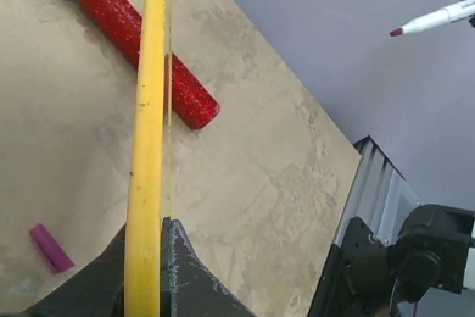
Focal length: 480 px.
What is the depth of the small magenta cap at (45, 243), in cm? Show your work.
Actual span ≈ 4.1 cm
Opposite edges: (33, 227), (65, 271)
Span in pixels = √((65 - 33)² + (271 - 227)²) = 54 px
Distance = focal length × actual span / span in pixels = 480 × 4.1 / 54 = 36.4 cm
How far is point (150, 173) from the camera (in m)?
0.09
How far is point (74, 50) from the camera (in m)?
0.47
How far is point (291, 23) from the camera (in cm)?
73.9
